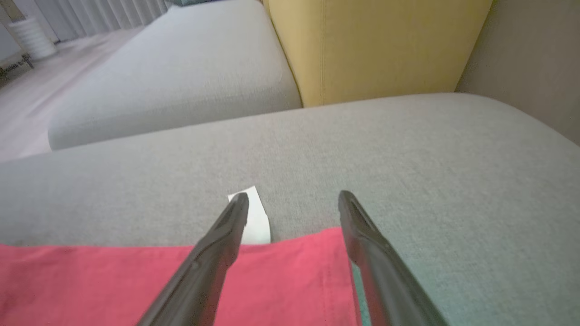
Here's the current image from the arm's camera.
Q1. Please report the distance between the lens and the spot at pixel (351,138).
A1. 0.248 m

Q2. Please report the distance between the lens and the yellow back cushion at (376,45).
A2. 0.352 m

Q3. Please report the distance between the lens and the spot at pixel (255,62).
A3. 0.506 m

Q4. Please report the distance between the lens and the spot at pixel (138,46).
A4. 0.641 m

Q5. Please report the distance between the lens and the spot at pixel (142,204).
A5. 0.199 m

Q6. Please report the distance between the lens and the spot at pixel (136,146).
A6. 0.282 m

